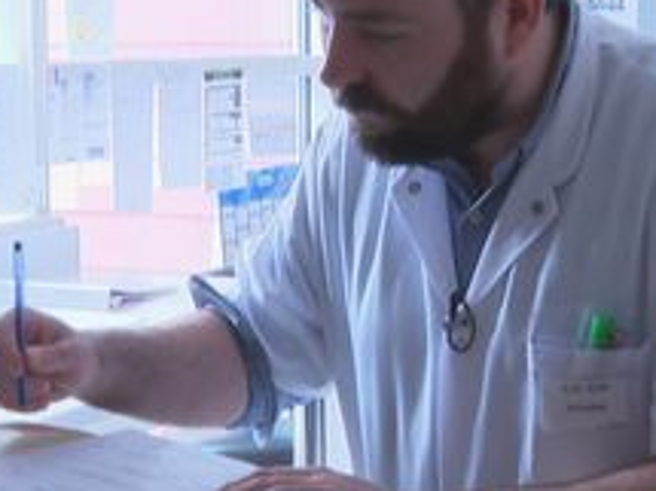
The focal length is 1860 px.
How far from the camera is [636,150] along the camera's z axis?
1775 mm

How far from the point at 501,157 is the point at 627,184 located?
15 cm

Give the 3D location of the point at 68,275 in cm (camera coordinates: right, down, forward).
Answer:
(-54, 6, 383)

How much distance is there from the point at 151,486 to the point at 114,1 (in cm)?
310

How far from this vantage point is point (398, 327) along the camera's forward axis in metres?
1.94

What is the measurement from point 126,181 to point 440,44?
262cm

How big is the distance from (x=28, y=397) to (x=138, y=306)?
157 centimetres

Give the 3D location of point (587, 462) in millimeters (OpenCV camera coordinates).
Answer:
(248, 207, 1779)

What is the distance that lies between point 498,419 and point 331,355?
1.09 ft

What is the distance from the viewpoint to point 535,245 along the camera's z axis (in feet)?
5.94

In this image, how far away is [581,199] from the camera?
1.79 m

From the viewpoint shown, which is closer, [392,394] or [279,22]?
[392,394]

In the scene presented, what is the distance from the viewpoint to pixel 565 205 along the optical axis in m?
1.80

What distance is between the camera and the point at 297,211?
2.11 meters

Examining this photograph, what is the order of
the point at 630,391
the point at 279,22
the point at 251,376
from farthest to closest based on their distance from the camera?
1. the point at 279,22
2. the point at 251,376
3. the point at 630,391

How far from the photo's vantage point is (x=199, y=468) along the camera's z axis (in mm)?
1344

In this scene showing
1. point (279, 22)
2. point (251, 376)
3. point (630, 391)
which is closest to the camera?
point (630, 391)

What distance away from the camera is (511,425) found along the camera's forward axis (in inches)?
71.8

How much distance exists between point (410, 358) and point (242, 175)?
2.82m

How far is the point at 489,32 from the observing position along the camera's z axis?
1757mm

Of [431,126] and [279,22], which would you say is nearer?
[431,126]

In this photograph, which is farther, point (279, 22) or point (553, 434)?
point (279, 22)

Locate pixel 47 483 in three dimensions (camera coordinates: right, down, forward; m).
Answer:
(-0.20, 0.17, 1.32)
